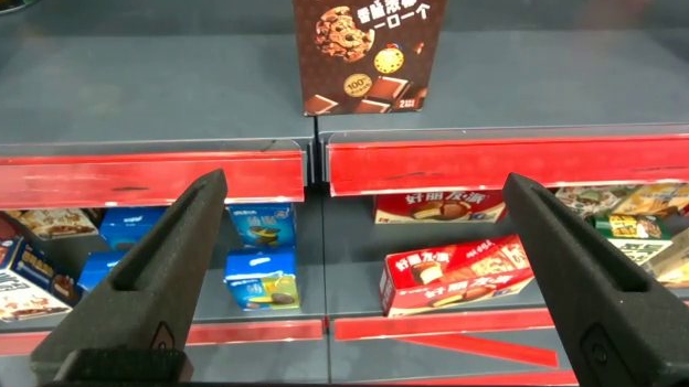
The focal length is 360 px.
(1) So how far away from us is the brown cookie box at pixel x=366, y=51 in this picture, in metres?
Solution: 0.247m from the camera.
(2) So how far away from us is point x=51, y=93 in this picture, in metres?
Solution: 0.287m from the camera.
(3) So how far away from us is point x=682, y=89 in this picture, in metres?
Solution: 0.301m from the camera.
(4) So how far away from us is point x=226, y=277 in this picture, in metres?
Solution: 0.499m from the camera.
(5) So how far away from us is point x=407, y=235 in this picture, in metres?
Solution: 0.686m from the camera.
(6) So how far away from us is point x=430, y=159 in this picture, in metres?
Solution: 0.280m from the camera.
